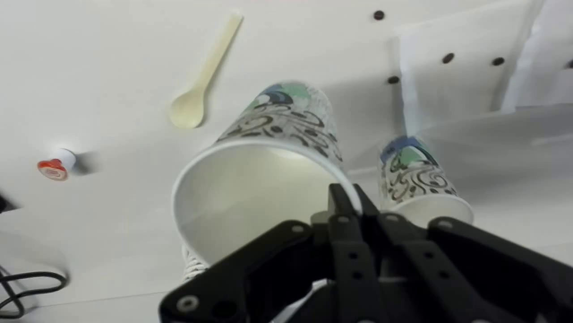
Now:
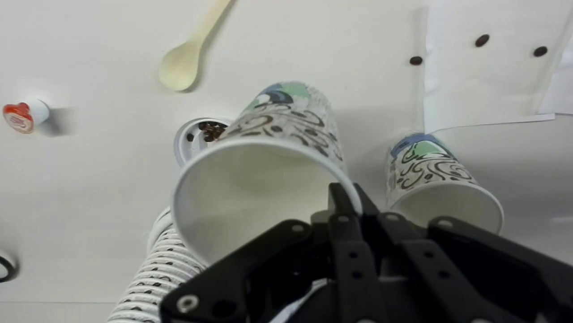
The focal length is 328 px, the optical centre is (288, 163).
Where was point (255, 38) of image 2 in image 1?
[251, 79]
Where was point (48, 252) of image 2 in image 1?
[93, 263]
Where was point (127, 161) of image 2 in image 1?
[152, 186]
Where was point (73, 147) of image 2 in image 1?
[102, 181]
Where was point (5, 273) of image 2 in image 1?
[59, 283]
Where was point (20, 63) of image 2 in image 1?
[42, 122]
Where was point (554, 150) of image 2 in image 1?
[518, 133]
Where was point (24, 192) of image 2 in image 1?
[63, 220]
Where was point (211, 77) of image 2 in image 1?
[216, 113]
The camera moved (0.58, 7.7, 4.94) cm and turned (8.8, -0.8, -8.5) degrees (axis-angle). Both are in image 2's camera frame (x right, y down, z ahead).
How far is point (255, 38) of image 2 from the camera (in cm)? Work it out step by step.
Match in image 1: (251, 79)
Lens distortion: small
With the camera's turn undone = (251, 79) rotated by (-8.8, 0.8, 8.5) degrees = (265, 127)
Disparity in y = 127 - 38 = 89 px
Pixels from centre = 127 - 163 = -36 px
Depth = (focal length * move down - pixels from centre * move ahead) / disparity = (328 * 7.7 - (-36) * 4.94) / 89 = (2525.6 - (-177.84)) / 89 = 2703.44 / 89 = 30.4 cm
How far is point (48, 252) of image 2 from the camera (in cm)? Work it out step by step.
Match in image 1: (93, 263)
Lens distortion: small
With the camera's turn undone = (93, 263) rotated by (-8.8, 0.8, 8.5) degrees = (72, 288)
Disparity in y = 288 - 252 = 36 px
Pixels from centre = 288 - 163 = 125 px
Depth = (focal length * move down - pixels from centre * move ahead) / disparity = (328 * 7.7 - 125 * 4.94) / 36 = (2525.6 - 617.5) / 36 = 1908.1 / 36 = 53.0 cm
